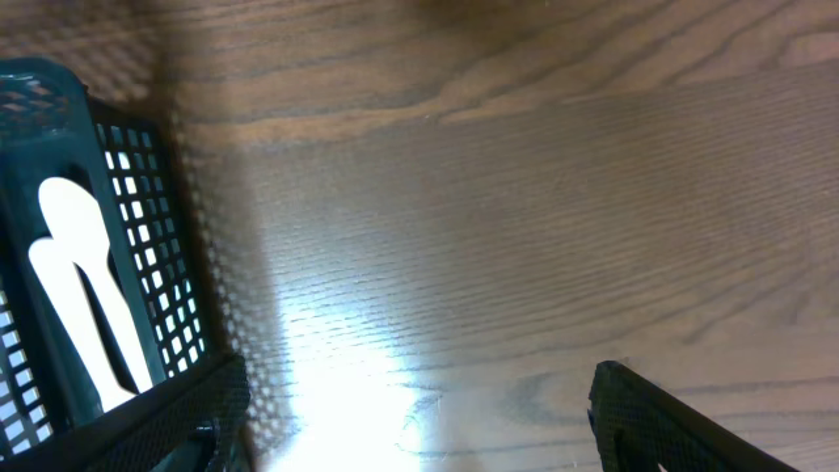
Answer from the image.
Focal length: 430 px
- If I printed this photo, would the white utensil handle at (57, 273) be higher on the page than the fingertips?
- Yes.
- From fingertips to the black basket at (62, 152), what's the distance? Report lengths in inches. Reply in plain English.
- The distance separating the black basket at (62, 152) from the fingertips is 10.7 in.
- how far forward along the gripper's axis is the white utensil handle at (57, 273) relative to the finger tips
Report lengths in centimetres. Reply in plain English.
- Moving straight along its axis, the tool tip reaches the level of the white utensil handle at (57, 273) after 14.7 cm.
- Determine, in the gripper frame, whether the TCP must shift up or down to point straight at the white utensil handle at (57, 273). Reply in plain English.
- For pointing at the white utensil handle at (57, 273), the required vertical shift in the gripper's own frame is down.
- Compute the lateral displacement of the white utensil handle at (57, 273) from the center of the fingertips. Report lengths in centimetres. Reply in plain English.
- Laterally, the white utensil handle at (57, 273) lies away from the gripper tips by 21.6 cm to the left.
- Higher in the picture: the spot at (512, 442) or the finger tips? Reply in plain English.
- The finger tips are higher in the picture.
